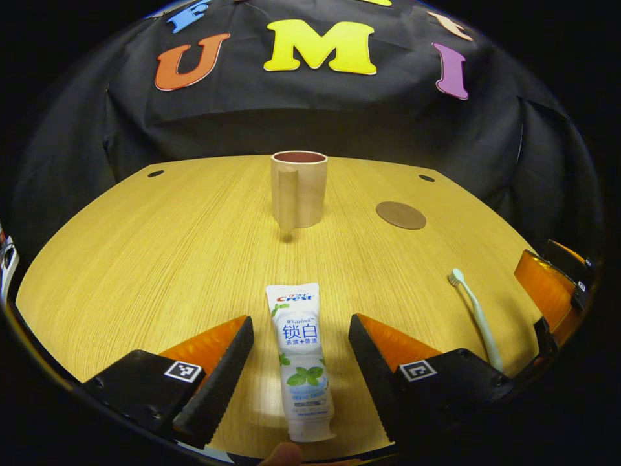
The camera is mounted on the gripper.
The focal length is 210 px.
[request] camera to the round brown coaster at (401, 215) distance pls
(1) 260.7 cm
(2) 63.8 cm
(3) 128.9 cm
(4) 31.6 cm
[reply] (4)
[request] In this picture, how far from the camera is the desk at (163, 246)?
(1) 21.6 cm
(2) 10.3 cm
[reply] (1)
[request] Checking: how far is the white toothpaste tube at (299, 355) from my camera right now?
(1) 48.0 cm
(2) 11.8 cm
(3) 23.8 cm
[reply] (2)
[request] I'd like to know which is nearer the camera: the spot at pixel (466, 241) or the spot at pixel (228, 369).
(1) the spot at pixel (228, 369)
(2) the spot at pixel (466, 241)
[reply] (1)
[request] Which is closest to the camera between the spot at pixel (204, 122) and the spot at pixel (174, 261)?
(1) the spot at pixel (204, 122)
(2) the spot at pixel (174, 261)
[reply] (2)
